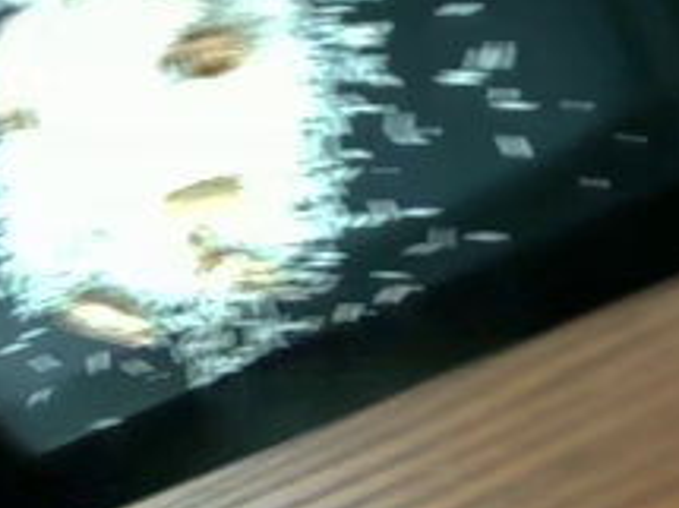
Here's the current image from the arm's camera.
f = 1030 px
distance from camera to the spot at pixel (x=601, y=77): 27.7cm
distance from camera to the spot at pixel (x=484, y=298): 29.2cm
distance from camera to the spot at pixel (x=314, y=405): 28.8cm
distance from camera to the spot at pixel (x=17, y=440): 32.7cm
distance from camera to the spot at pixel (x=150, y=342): 31.0cm
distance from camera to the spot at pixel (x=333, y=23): 27.4cm
